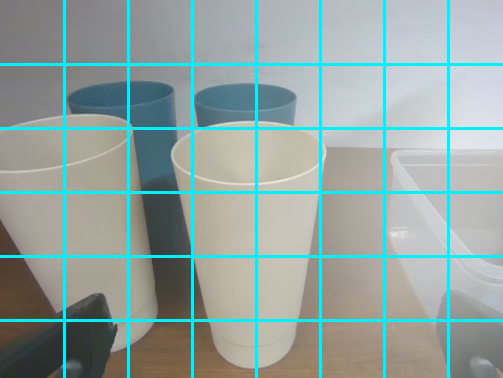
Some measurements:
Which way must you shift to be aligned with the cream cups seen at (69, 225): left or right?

left

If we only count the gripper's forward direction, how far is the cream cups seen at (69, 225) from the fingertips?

9.8 centimetres

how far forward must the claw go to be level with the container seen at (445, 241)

13.7 centimetres

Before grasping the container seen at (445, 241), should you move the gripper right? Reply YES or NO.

YES

